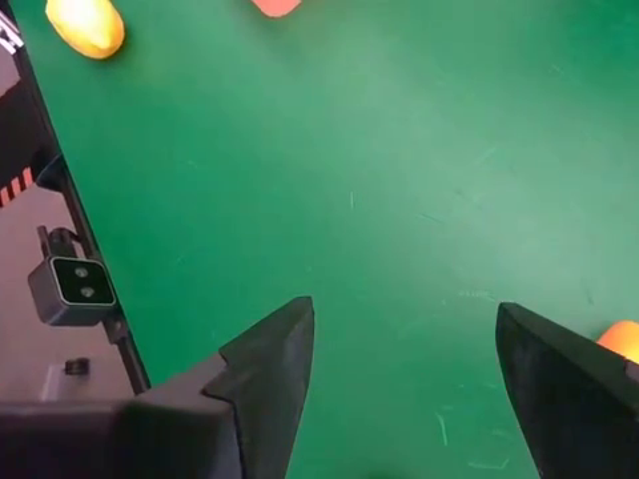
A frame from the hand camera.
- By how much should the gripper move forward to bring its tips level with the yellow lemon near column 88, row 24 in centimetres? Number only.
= 31.4
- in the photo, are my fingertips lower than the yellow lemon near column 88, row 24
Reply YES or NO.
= YES
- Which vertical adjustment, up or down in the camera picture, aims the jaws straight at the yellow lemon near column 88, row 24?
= up
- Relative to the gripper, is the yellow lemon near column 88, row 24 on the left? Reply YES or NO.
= YES
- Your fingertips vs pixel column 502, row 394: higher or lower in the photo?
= higher
